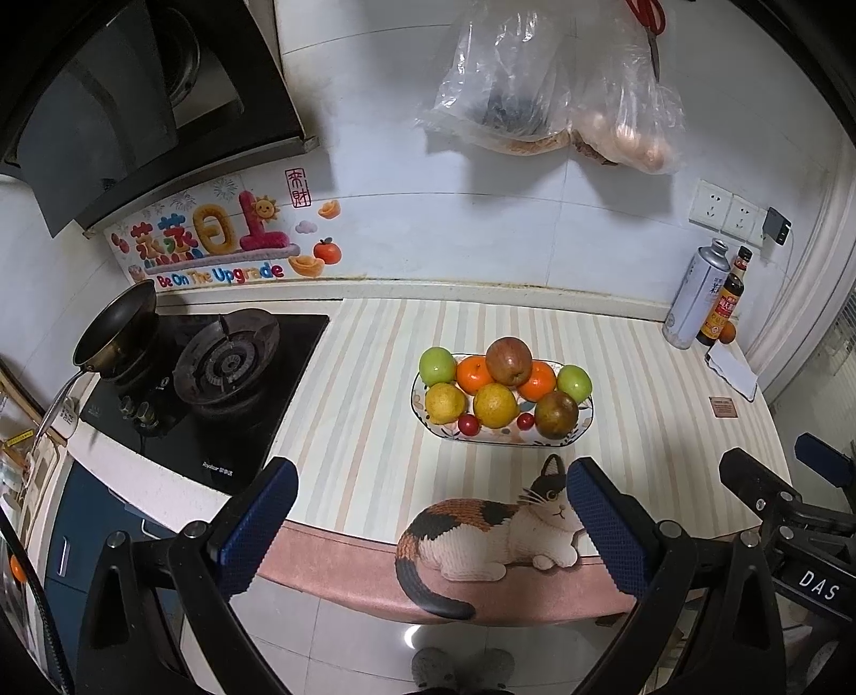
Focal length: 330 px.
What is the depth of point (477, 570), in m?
0.344
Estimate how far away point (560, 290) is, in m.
0.624
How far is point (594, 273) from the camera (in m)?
0.582
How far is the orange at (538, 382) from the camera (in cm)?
49.9
